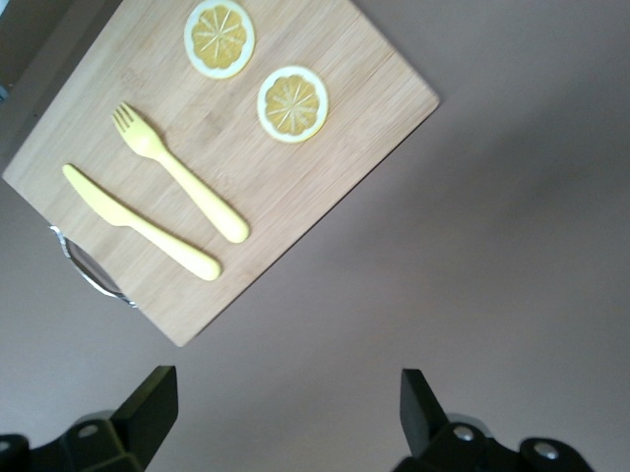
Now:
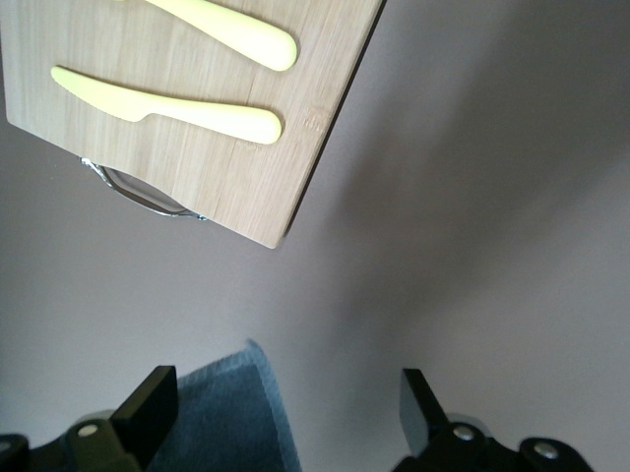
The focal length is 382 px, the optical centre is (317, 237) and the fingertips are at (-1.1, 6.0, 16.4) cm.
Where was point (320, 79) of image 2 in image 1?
[256, 256]
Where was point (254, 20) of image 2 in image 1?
[226, 206]
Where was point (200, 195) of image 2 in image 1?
[140, 290]
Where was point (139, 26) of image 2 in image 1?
[147, 172]
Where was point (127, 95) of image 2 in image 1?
[115, 206]
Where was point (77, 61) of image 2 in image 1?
[88, 168]
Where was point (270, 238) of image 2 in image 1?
[181, 339]
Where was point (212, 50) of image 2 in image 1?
[192, 208]
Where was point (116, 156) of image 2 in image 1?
[84, 238]
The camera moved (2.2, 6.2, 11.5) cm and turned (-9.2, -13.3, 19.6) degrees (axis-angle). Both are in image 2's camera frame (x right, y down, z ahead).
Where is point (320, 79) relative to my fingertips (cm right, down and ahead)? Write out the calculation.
Match in image 1: (256, 256)
Lens distortion: small
Without the rotation = (256, 256) rotated by (9.2, 13.3, -19.6) degrees = (343, 200)
Shift in y = 200 - 79 = 121 px
Pixels from centre = 200 - 237 = -37 px
Depth = (focal length * move down - pixels from centre * move ahead) / shift = (382 * 6.2 - (-37) * 11.5) / 121 = (2368.4 - (-425.5)) / 121 = 2793.9 / 121 = 23.1 cm
Right of the camera = (x - centre x) * depth / focal length = (320 - 317) * 23.1 / 382 = 0.2 cm
Down from the camera = (y - centre y) * depth / focal length = (79 - 237) * 23.1 / 382 = -9.6 cm
From the fingertips = (right, down, depth) - fingertips = (0.2, -9.6, 23.1) - (-1.1, 6.0, 16.4) = (1.3, -15.6, 6.7) cm
Between the fingers? no
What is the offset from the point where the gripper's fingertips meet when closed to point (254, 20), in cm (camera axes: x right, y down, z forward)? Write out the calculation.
Match in image 1: (226, 206)
Lens distortion: small
Without the rotation = (226, 206) rotated by (9.2, 13.3, -19.6) degrees = (299, 163)
Shift in y = 163 - 20 = 143 px
Pixels from centre = 163 - 237 = -74 px
Depth = (focal length * move down - pixels from centre * move ahead) / shift = (382 * 6.2 - (-74) * 11.5) / 143 = (2368.4 - (-851)) / 143 = 3219.4 / 143 = 22.5 cm
Right of the camera: about -3.8 cm
Down from the camera: about -13.0 cm
From the fingertips = (right, down, depth) - fingertips = (-3.8, -13.0, 22.5) - (-1.1, 6.0, 16.4) = (-2.7, -19.0, 6.1) cm
Between the fingers? no
